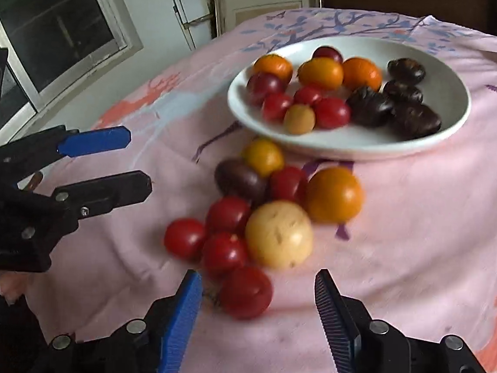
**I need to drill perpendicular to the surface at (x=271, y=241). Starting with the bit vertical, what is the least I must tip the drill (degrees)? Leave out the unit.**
33

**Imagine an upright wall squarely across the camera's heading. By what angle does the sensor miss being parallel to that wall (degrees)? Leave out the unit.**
42

